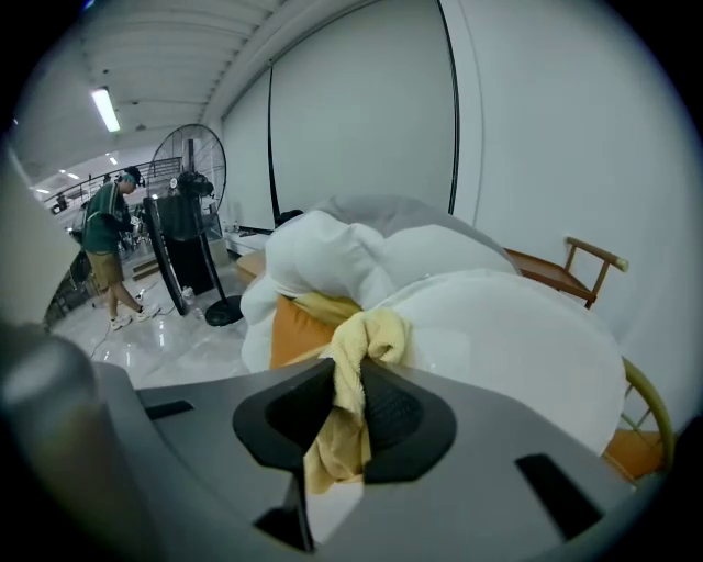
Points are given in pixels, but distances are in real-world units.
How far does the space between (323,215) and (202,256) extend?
71.72 inches

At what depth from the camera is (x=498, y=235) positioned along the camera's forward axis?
0.55 m

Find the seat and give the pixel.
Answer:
(543, 270)

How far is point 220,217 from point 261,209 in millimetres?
1680

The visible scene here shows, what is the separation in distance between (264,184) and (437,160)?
5.926 ft

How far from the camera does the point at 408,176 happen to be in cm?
81.8

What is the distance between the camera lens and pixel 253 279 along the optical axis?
884 millimetres

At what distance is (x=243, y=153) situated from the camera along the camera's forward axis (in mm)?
1678

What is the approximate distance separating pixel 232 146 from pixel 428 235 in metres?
3.15

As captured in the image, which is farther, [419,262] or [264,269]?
[264,269]

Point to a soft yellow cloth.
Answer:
(368, 336)

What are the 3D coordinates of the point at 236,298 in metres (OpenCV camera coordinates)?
(-1.041, 0.185, 1.317)

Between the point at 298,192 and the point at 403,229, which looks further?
the point at 298,192

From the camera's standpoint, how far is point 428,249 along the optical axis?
200 millimetres

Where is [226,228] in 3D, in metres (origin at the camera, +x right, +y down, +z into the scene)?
(-2.256, -0.879, 2.511)

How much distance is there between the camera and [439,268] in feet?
0.64

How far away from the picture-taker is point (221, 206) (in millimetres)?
2616

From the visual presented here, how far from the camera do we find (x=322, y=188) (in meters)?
1.20

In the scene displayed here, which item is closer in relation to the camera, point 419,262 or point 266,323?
point 419,262
